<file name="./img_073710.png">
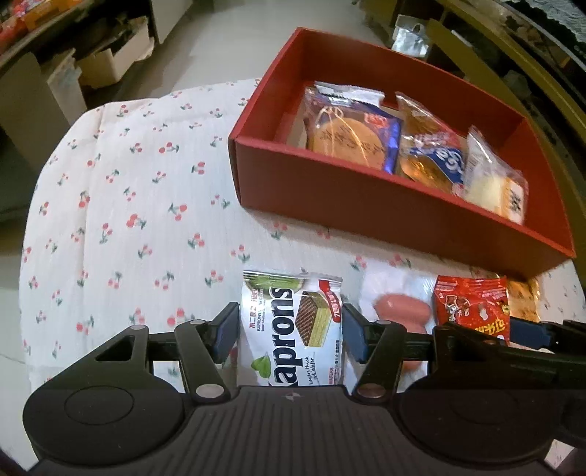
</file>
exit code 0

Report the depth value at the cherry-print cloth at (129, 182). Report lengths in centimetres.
19.8

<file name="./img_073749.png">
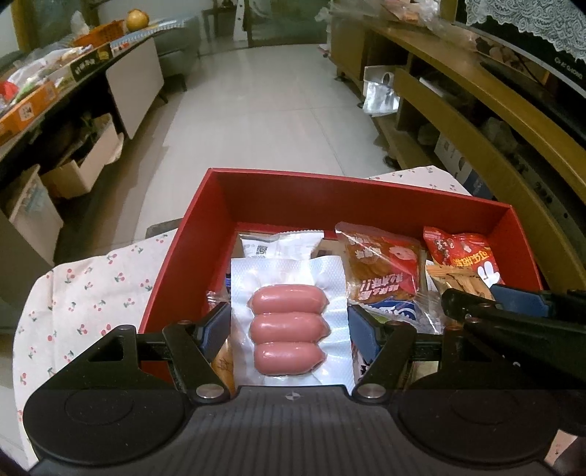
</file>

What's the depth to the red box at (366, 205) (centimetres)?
22.3

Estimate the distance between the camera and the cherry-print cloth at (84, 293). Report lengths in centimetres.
21.8

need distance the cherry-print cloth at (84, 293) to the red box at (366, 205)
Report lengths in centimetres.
28.7

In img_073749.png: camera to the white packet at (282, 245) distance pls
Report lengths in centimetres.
22.1

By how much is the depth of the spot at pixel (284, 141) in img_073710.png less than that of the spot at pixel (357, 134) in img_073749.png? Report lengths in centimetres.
65.9

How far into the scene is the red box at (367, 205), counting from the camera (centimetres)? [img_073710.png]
16.2

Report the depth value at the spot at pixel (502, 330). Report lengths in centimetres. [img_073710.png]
14.5

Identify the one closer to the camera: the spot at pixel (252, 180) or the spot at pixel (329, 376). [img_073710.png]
spot at pixel (329, 376)

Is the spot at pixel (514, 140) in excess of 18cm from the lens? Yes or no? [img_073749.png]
Yes.

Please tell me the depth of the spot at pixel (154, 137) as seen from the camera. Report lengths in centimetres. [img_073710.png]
21.5

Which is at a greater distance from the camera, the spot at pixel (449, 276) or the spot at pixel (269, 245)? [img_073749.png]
spot at pixel (269, 245)

